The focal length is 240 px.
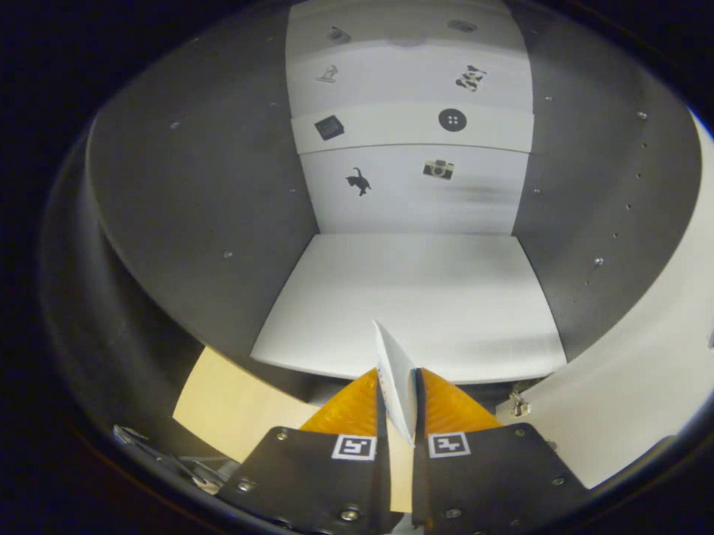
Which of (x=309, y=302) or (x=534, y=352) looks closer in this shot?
(x=534, y=352)

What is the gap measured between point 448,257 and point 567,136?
24.5 cm

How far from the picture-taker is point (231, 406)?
46.7 cm

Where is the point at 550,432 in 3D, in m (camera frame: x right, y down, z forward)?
(0.176, 0.186, 0.122)

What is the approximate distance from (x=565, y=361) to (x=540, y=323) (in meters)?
0.06

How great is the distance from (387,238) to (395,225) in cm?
4.4

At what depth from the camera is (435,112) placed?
0.861ft

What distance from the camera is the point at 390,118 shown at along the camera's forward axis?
0.28m

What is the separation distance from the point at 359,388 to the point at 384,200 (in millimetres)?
336

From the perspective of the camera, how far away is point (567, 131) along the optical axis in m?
0.14

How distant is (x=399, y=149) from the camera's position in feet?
1.04

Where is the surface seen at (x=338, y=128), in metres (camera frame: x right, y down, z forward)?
(-0.038, -0.237, 0.311)

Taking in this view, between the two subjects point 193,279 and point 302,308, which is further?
point 302,308

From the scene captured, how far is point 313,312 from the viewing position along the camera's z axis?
0.911ft

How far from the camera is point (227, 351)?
0.21 m

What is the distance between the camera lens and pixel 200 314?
183 mm
